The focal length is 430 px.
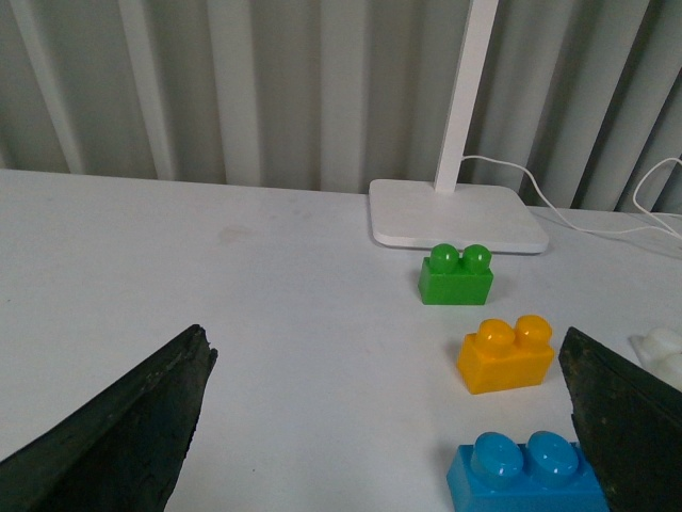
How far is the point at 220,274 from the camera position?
1.496 ft

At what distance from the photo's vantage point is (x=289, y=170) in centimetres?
68.1

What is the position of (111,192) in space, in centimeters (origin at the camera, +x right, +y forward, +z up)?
(-33.6, 61.9, 10.2)

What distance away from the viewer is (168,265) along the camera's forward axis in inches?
18.38

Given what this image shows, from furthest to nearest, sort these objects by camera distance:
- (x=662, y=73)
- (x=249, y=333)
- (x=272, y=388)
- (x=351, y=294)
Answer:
1. (x=662, y=73)
2. (x=351, y=294)
3. (x=249, y=333)
4. (x=272, y=388)

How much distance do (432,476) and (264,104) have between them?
52.8 cm

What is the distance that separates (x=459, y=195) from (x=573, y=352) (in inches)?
21.38

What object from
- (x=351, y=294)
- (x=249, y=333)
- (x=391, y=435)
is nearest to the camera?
(x=391, y=435)

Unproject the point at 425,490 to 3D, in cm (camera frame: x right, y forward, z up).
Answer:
(5.4, 26.9, -14.5)

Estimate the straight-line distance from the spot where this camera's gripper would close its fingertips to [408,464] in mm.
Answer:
219

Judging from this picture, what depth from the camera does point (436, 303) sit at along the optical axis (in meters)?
0.425

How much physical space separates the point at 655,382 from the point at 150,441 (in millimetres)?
94

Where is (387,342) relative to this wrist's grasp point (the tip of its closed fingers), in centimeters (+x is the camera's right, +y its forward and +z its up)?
(3.1, 27.8, -5.3)

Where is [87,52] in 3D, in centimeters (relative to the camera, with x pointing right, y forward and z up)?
(-35.2, 58.6, 29.1)

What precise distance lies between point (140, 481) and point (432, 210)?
0.525 m

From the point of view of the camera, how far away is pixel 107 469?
6.4 cm

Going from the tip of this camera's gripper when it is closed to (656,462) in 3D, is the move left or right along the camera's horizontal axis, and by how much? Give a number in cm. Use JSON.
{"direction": "right", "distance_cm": 4.4}

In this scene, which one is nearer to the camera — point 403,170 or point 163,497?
point 163,497

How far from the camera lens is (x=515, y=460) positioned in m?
0.225

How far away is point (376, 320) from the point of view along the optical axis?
0.404 m

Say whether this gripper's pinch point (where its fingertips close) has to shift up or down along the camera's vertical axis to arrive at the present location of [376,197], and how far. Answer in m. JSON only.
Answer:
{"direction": "up", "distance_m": 0.107}

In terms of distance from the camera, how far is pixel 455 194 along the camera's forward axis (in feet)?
2.001

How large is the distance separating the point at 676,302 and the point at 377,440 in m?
0.381

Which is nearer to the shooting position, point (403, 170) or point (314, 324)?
point (314, 324)

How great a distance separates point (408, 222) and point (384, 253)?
0.057 meters

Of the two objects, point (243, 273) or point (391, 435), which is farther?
point (243, 273)

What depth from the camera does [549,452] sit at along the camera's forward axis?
0.230 meters
